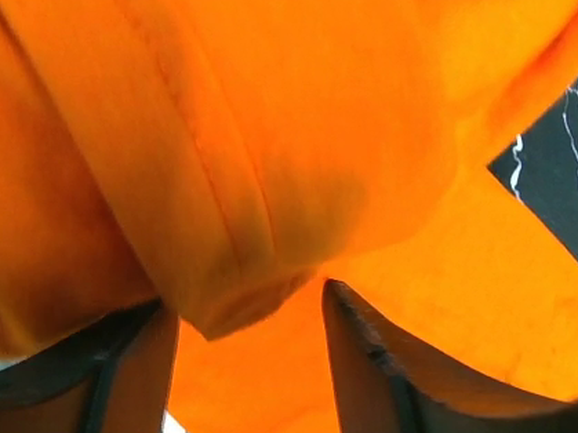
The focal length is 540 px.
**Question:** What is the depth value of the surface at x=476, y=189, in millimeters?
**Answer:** 287 millimeters

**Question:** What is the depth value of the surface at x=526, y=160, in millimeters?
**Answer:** 303 millimeters

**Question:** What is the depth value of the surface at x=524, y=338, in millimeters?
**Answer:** 290 millimeters

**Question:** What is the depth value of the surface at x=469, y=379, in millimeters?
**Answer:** 85 millimeters

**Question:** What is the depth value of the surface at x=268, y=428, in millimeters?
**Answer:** 248 millimeters

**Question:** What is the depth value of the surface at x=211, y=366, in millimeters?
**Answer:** 242 millimeters

